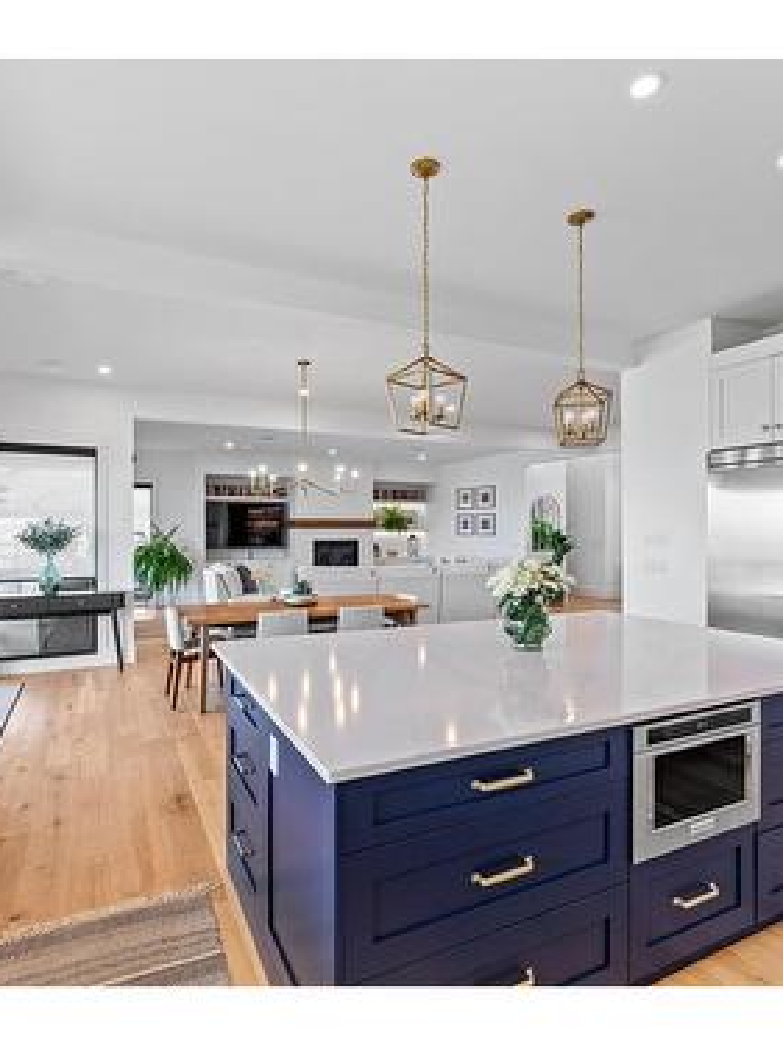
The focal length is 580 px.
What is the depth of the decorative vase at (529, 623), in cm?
225.6
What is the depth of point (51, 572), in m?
5.422
